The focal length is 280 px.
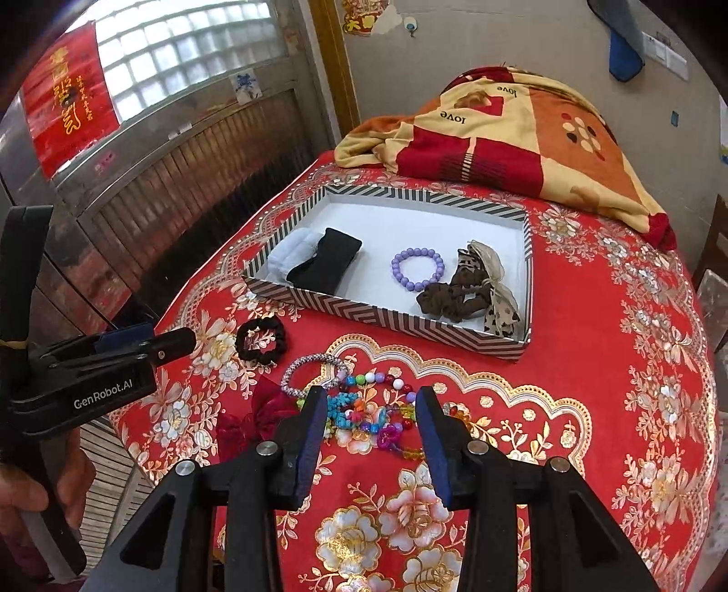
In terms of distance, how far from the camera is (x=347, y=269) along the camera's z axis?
13.73 inches

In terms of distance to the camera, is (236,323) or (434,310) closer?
(434,310)

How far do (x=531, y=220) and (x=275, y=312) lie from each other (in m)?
0.402

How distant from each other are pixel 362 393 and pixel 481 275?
0.171 metres

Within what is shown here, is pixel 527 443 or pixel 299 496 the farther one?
pixel 527 443

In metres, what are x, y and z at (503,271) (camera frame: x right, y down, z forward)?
(0.151, -0.057, 0.280)

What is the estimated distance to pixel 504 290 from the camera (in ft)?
0.832

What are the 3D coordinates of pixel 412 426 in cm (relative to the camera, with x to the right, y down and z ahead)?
(3.9, 8.9, 22.7)

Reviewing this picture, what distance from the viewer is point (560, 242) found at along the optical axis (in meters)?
0.332

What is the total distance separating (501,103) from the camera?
45.5 centimetres

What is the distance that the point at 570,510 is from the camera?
0.045 metres

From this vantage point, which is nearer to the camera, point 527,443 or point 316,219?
point 527,443

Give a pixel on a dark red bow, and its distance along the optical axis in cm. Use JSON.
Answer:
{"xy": [260, 415], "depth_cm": 23.4}

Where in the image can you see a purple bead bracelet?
(417,270)

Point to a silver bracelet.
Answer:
(310, 371)

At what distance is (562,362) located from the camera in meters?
0.234

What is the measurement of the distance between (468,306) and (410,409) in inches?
4.58

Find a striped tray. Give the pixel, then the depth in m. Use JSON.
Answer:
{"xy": [387, 314], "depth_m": 0.262}

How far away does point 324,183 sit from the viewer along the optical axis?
1.690 ft

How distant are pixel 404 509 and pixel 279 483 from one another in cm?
17.4

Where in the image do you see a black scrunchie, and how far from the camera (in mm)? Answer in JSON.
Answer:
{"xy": [260, 339], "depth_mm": 306}

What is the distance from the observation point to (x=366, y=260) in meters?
0.352
